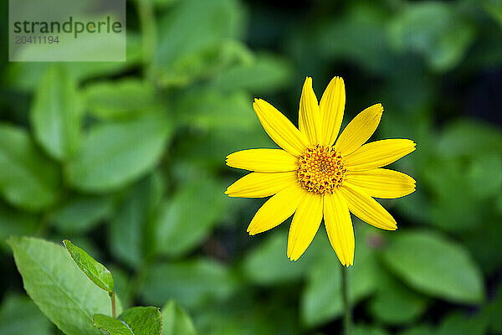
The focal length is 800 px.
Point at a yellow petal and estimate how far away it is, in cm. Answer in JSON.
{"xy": [339, 227], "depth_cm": 24.3}
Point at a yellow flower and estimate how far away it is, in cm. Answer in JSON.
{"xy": [322, 171], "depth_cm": 25.0}
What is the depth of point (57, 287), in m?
0.248
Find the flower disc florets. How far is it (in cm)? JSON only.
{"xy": [320, 169], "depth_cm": 25.2}
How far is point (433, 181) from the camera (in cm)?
36.2
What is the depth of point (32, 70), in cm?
35.1
